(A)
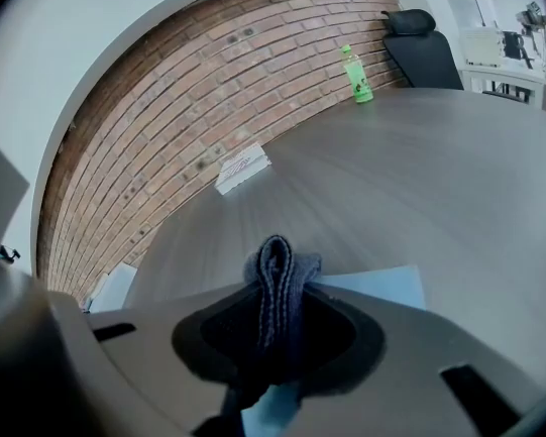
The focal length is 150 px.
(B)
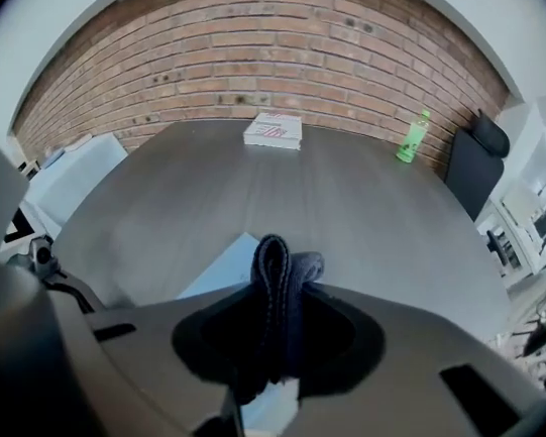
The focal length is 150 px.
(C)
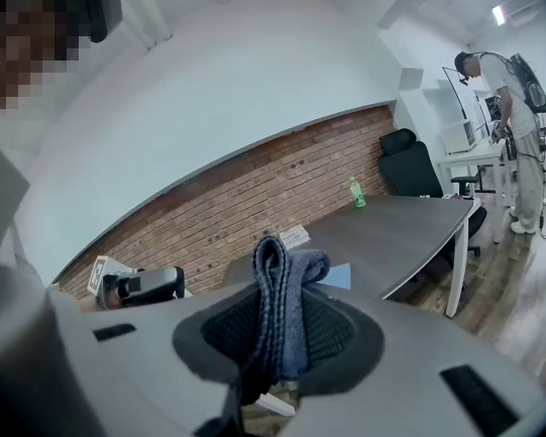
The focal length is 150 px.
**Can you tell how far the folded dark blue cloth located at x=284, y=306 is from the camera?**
91 mm

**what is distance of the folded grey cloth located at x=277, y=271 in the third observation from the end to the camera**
99 mm

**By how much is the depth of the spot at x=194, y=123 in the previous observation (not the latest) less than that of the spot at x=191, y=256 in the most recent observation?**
540 mm

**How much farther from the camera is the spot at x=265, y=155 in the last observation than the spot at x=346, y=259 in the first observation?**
889 mm

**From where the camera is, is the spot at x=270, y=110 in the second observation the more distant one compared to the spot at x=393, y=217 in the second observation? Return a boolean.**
true

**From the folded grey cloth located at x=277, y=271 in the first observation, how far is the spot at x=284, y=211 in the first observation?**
134 mm

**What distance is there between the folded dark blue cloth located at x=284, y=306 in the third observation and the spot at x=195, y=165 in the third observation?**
987 mm

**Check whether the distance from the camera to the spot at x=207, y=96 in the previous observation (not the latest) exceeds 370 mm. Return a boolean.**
true

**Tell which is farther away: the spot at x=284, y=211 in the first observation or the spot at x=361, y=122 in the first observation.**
the spot at x=361, y=122 in the first observation

